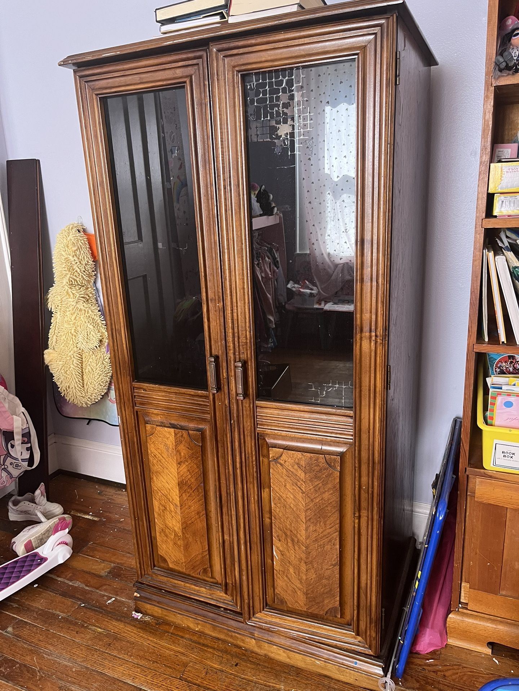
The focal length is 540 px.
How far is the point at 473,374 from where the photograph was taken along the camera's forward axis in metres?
1.59

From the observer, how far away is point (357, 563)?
1573 mm

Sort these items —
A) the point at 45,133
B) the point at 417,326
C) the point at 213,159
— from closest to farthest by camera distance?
1. the point at 213,159
2. the point at 417,326
3. the point at 45,133

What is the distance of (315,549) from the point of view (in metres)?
1.61

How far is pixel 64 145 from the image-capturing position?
2486 mm

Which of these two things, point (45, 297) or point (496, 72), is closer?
point (496, 72)

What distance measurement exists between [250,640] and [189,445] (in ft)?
2.24

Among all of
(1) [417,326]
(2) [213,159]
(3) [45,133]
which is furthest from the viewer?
(3) [45,133]

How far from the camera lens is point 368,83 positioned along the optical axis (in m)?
1.23

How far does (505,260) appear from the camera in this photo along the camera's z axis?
1.48 metres

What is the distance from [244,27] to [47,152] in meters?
1.59

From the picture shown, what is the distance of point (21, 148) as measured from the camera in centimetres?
259

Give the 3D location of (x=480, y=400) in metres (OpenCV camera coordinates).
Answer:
(0.68, 0.17, 1.66)

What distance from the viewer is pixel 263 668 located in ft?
5.69

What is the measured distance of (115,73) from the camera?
1.48 metres

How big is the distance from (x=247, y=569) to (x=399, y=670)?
1.79ft

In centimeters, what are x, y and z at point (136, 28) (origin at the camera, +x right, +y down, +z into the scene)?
(-50, -128, 219)

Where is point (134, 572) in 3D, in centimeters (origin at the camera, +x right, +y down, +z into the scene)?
(-51, 92, 221)

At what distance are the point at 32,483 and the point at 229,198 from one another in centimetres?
197

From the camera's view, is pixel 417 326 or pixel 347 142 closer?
pixel 347 142

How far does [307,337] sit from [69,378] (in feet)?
5.03

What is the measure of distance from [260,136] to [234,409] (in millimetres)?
755

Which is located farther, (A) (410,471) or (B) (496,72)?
(A) (410,471)
